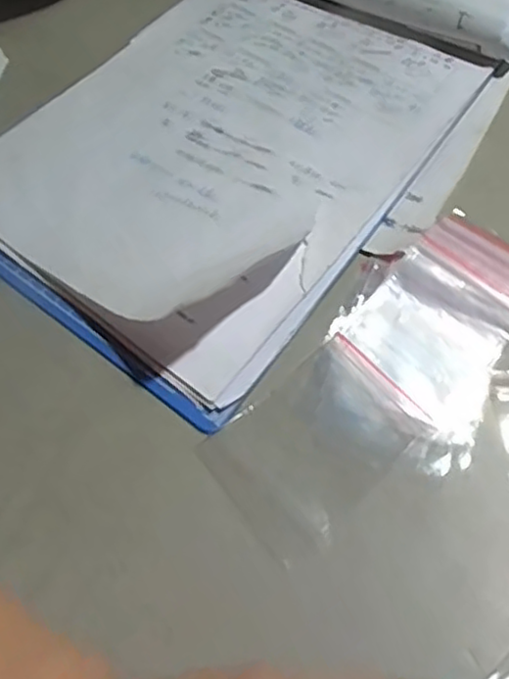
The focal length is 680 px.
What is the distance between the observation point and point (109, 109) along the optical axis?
41.7 centimetres

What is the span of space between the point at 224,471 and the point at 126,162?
0.19 m

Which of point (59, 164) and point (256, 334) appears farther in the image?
point (59, 164)

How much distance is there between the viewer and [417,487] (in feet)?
0.99

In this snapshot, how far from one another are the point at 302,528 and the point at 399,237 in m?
0.15

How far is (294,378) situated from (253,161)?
13.5cm

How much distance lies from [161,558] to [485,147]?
26.9 centimetres

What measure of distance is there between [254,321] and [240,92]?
16.7cm

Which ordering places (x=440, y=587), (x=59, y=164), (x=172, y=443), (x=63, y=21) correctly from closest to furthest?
(x=440, y=587)
(x=172, y=443)
(x=59, y=164)
(x=63, y=21)

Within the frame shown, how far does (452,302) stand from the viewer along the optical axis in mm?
332

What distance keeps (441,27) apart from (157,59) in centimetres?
19.1

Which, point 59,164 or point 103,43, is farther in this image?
point 103,43

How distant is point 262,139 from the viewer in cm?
39.0

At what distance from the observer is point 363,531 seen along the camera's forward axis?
0.30 meters

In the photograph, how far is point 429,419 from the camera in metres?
0.31

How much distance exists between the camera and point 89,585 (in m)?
0.29

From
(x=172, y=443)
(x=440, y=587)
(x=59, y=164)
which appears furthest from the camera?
(x=59, y=164)

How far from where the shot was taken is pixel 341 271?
1.137 feet

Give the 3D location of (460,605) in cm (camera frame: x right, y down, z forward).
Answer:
(8.0, 9.8, 28.3)

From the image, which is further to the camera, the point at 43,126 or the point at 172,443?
the point at 43,126

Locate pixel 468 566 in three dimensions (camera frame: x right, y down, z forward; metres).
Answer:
(0.085, 0.086, 0.288)

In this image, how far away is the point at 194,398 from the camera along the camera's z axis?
0.32 metres

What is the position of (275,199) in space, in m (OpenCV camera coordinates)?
(0.012, -0.077, 0.364)
